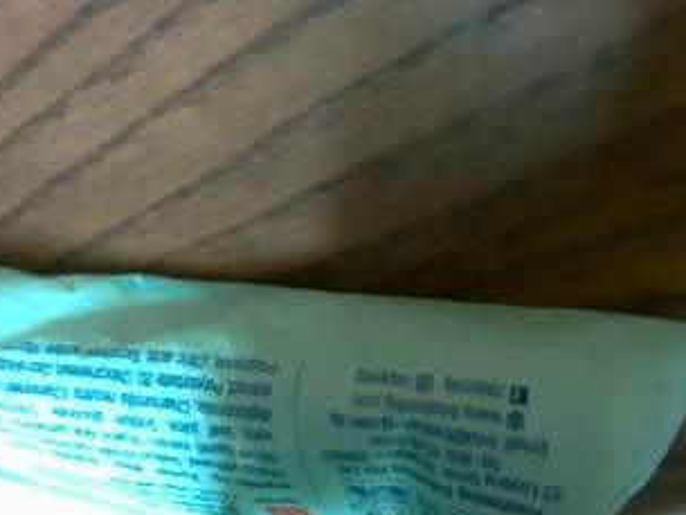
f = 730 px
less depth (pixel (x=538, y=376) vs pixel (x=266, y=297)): pixel (x=538, y=376)
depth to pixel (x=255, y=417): 8 cm
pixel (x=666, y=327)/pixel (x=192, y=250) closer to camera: pixel (x=666, y=327)
